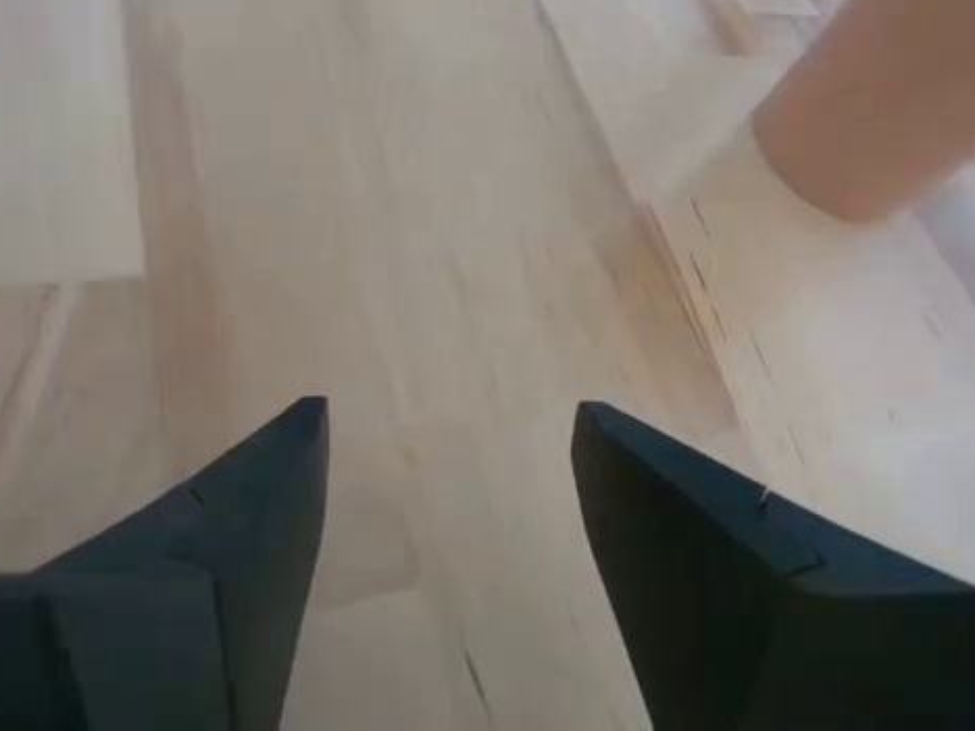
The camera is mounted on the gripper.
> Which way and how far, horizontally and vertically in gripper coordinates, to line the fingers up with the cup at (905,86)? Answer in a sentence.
It's 13.2 cm to the right and 6.1 cm up in the gripper's frame.
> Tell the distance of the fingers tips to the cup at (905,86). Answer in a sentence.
From the end effector fingertips to the cup at (905,86) it is 18.2 cm.
